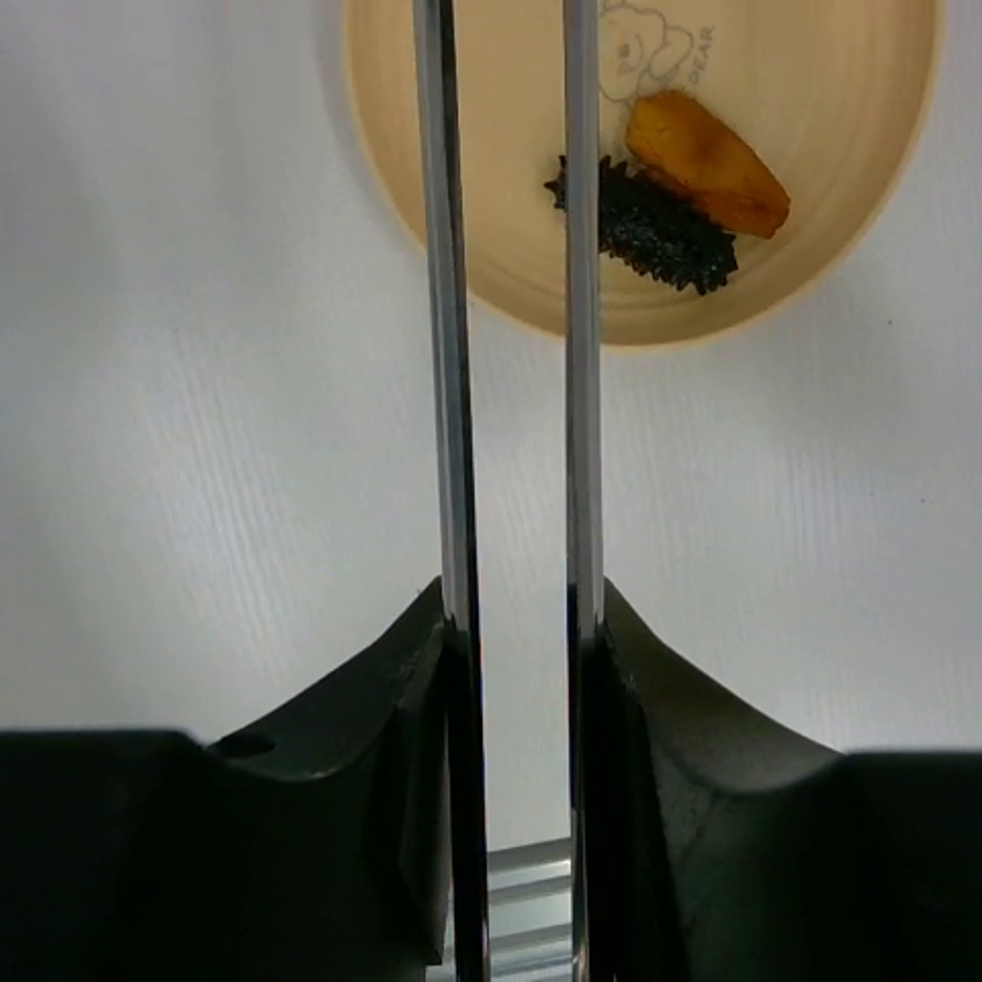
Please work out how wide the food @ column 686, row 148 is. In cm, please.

The food @ column 686, row 148: about 2.7 centimetres.

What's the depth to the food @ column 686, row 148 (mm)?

I'd say 274 millimetres.

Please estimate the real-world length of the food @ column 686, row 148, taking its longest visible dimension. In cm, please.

Best guess, 6.7 centimetres.

